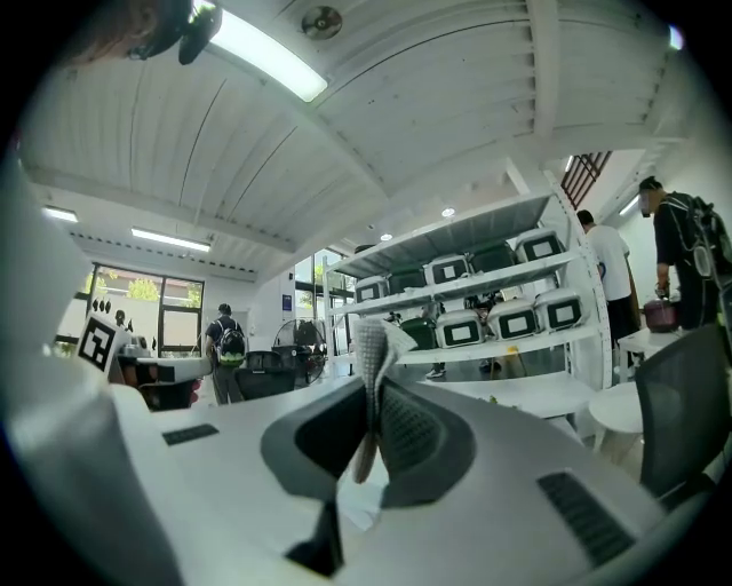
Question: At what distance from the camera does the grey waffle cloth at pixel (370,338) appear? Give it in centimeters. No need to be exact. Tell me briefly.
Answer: The grey waffle cloth at pixel (370,338) is at a depth of 10 centimeters.

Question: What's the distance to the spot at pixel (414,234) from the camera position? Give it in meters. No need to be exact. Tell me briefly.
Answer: Looking through the camera, the spot at pixel (414,234) is about 1.19 meters away.

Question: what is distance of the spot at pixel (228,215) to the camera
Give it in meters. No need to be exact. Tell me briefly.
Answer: The estimated depth of the spot at pixel (228,215) from the camera is 1.93 meters.

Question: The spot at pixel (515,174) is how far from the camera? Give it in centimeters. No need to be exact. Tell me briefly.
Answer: The range from the camera to the spot at pixel (515,174) is 124 centimeters.

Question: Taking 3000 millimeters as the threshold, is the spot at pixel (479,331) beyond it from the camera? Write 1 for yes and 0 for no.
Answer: 0

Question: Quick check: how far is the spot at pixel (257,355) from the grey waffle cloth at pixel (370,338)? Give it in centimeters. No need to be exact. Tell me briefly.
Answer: The spot at pixel (257,355) and the grey waffle cloth at pixel (370,338) are 150 centimeters apart.

